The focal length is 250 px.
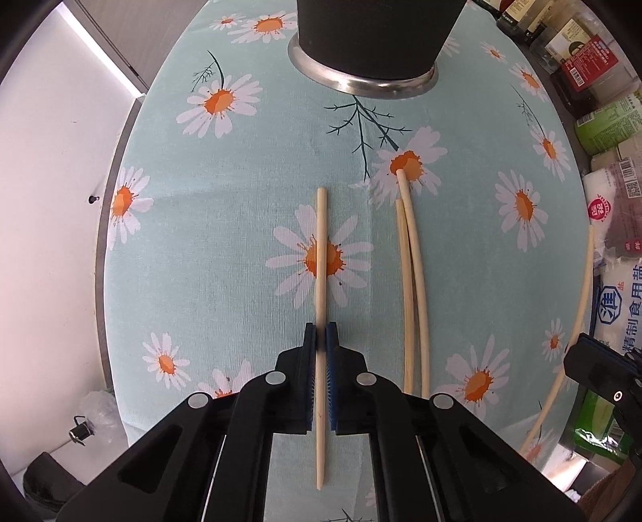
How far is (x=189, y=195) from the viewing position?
0.427ft

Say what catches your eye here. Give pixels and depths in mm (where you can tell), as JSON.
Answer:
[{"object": "table", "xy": [225, 224], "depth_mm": 130}, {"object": "salt bags", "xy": [618, 304]}, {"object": "black cup", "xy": [372, 36]}]

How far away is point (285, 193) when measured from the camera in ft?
0.43

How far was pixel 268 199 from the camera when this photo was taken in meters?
0.13

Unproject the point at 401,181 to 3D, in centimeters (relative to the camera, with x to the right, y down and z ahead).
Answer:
(4.5, -5.0, 13.1)

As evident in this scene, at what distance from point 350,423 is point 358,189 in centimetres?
11.4

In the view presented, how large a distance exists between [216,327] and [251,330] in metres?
0.02

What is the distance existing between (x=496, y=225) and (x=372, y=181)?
3.55 inches

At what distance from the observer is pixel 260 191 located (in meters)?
0.13

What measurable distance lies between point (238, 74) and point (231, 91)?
0.02 meters

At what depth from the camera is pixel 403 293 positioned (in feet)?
0.43

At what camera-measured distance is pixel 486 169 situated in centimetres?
13.6

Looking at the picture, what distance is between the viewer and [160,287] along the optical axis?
127mm

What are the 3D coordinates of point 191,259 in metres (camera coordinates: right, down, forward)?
(-0.076, -0.006, 0.128)

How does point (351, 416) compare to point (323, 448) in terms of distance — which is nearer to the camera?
point (351, 416)

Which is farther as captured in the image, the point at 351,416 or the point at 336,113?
the point at 336,113

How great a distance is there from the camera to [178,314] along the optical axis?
0.13 m

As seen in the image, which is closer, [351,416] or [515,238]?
[351,416]
